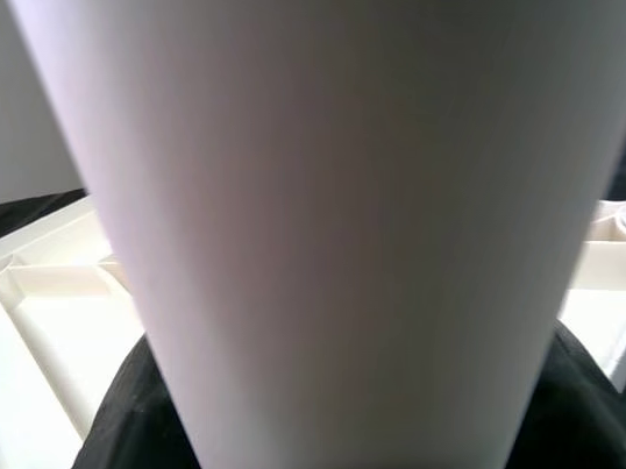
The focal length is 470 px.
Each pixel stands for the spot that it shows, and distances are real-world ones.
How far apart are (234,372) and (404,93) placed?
3.7cm

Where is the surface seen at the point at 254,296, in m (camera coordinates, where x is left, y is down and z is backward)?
(0.006, 0.006, -0.049)

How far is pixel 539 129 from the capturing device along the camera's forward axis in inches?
1.70

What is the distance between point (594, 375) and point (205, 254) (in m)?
0.056

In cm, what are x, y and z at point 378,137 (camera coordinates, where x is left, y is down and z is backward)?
(-0.6, -0.8, -4.0)

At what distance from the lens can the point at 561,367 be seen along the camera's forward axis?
0.067 m

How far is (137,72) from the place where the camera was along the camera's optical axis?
0.040m

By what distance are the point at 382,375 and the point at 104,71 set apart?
43 mm

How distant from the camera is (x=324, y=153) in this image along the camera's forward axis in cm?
4.0

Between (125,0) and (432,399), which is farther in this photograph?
(432,399)

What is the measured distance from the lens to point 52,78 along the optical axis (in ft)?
0.152

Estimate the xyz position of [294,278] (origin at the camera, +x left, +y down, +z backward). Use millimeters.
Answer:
(2, 4, -47)

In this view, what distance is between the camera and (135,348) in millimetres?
70

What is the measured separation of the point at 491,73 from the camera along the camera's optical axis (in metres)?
0.040

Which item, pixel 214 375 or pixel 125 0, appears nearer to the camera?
pixel 125 0

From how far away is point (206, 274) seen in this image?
0.049 meters

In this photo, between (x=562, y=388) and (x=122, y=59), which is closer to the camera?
(x=122, y=59)

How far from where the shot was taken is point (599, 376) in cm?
6.8

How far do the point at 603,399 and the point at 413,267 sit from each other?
38 mm
